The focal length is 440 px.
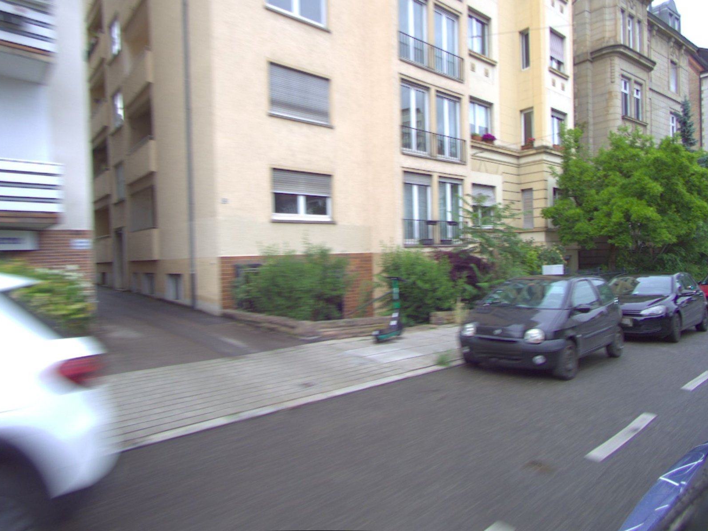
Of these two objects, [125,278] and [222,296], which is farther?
[125,278]

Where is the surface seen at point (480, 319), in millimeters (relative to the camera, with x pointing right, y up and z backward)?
(1949, -801, -7009)

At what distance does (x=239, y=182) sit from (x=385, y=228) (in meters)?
4.99

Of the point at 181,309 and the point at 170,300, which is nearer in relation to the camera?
the point at 181,309

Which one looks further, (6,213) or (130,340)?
(130,340)

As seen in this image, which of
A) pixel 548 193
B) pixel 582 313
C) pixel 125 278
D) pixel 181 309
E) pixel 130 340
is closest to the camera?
pixel 582 313

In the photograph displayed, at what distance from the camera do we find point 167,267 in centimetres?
1352

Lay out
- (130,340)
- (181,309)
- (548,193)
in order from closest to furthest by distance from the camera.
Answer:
(130,340) → (181,309) → (548,193)

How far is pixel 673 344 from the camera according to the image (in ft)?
29.9

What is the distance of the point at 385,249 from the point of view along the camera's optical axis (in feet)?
46.4

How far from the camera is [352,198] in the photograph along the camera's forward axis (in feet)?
45.7

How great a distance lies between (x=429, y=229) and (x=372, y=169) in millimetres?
2744

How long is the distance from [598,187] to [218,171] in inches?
673

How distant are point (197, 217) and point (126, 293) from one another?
6.61m

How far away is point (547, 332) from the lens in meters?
6.13

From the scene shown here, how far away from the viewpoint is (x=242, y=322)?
10055mm

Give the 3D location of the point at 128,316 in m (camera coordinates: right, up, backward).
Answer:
(-5.77, -1.25, -10.84)

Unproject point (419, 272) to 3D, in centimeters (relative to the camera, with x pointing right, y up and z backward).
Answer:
(168, -17, -1152)

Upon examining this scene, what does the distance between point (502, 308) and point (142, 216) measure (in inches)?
566

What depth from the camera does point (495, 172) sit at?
19328mm

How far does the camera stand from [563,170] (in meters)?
21.1

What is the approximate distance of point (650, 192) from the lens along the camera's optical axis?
54.6 ft

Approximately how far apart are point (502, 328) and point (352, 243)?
783 centimetres
